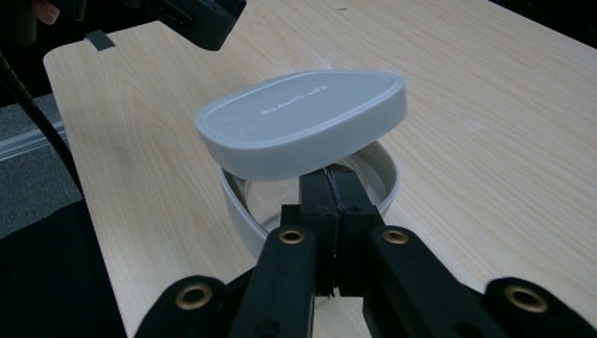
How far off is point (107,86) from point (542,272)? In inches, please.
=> ~16.8 inches
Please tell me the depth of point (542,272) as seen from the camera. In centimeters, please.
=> ~21.6 centimeters
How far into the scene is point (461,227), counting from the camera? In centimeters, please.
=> ~23.6 centimeters
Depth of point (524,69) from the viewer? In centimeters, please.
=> ~36.6 centimeters
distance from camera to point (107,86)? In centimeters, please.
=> ~32.6 centimeters
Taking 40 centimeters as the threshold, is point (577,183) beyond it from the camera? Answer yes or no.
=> no
